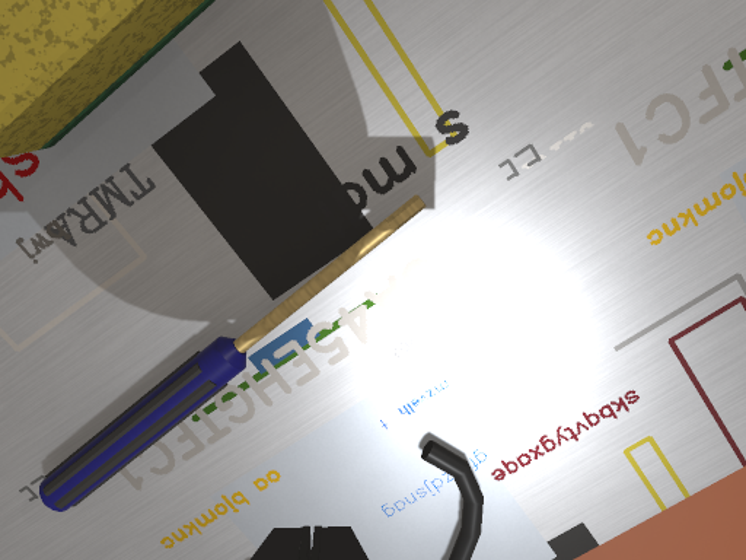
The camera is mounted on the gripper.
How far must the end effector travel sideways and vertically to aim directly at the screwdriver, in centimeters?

Left by 3.6 centimeters, up by 0.6 centimeters.

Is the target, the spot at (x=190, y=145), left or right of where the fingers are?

Left.

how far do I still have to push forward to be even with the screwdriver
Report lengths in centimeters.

~5.5 centimeters.

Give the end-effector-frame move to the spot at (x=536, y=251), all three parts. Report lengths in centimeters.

Right by 5.6 centimeters, up by 3.9 centimeters, forward by 6.4 centimeters.

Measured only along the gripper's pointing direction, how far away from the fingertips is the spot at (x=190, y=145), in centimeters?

~6.6 centimeters.

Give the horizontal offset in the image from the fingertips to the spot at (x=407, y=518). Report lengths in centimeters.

Right by 2.3 centimeters.

